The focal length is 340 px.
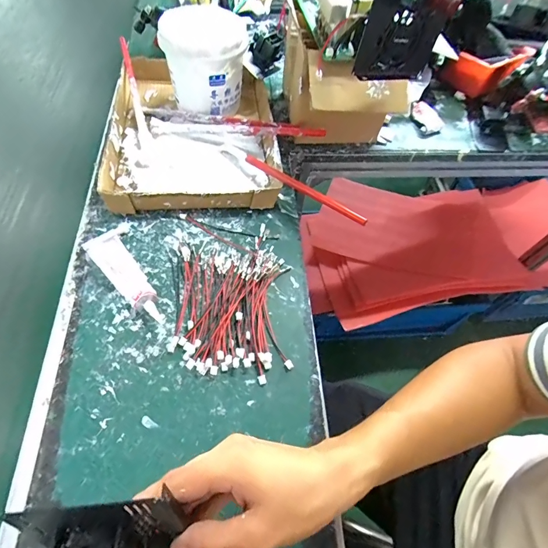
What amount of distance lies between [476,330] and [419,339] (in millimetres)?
196

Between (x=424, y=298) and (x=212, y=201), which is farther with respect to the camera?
(x=424, y=298)

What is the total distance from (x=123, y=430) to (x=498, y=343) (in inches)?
14.88

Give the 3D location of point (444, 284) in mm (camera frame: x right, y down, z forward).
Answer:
(431, 27, 866)

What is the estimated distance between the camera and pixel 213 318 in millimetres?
384

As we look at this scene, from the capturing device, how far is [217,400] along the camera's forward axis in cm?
34.8

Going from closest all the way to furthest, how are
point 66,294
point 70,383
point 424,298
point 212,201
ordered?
point 70,383 → point 66,294 → point 212,201 → point 424,298

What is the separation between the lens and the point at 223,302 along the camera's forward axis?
15.69 inches

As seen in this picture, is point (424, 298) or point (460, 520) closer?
point (460, 520)

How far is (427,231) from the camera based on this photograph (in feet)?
3.38

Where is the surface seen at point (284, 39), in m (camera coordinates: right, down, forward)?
(0.018, -0.410, 0.601)

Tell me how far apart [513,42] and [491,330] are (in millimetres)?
904

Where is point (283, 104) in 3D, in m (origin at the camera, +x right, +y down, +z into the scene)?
(0.016, -0.297, 0.602)

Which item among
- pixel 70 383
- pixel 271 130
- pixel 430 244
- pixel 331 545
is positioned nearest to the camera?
pixel 331 545

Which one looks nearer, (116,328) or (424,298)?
(116,328)

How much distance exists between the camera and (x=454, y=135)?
0.59 m

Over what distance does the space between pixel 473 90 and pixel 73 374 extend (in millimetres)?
809

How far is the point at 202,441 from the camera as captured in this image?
0.33 m

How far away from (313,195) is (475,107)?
0.40m

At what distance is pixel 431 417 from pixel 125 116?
0.59m

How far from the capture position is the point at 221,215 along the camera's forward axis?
46.9 cm

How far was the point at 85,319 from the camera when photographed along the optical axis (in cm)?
38.0

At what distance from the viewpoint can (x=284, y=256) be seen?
44.1cm
